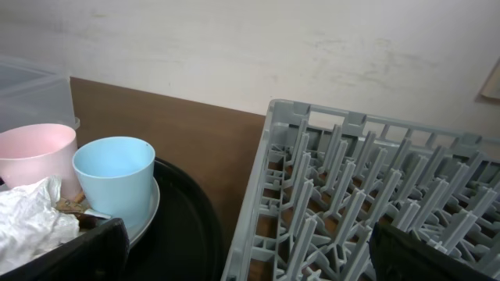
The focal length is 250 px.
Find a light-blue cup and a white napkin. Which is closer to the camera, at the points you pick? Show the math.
Light-blue cup: at (113, 161), depth ≈ 29.3 cm
White napkin: at (37, 227), depth ≈ 21.8 cm
Compare the depths: 21.8 < 29.3
Closer: white napkin
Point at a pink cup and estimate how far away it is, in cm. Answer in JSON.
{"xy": [39, 147], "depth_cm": 29.2}
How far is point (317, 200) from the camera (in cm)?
37.4
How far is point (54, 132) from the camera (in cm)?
29.5
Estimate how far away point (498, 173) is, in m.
0.403
